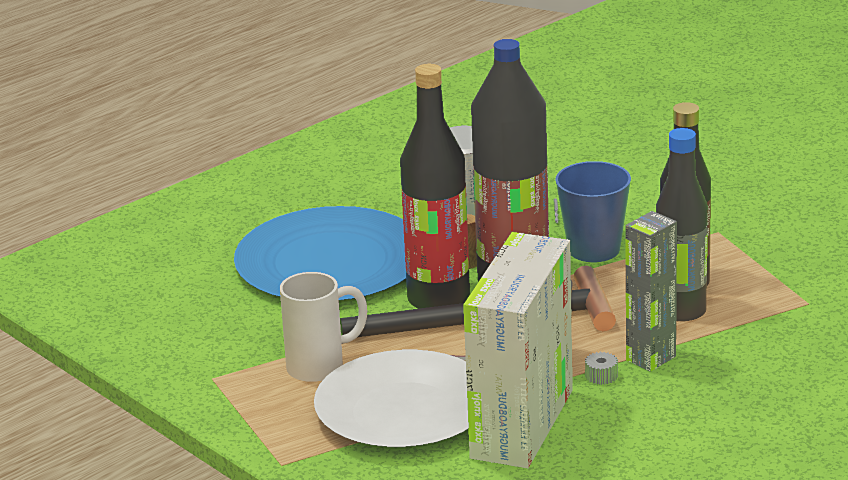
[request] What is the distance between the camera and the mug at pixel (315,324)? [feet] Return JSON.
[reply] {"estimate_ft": 9.4}
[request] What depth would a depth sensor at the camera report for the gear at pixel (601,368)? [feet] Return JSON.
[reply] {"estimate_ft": 9.4}
